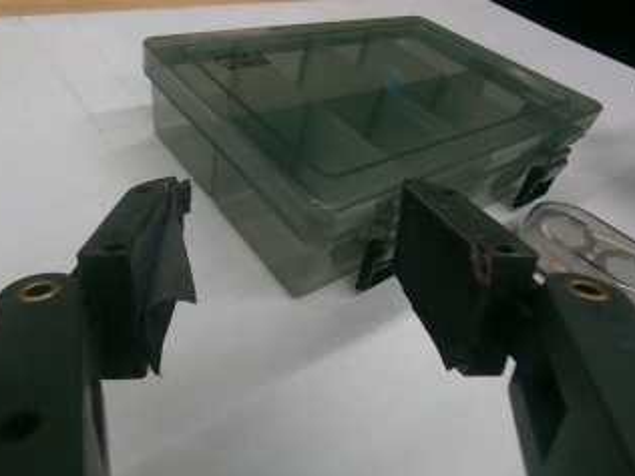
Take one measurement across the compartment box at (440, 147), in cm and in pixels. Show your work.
Physical size: about 19.1 cm
Edges: (189, 168), (578, 137)
Size in the image = sqrt((578 - 189)^2 + (168 - 137)^2) = 390 px
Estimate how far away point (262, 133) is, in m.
0.158
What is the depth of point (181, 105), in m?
0.183
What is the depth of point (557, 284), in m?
0.074
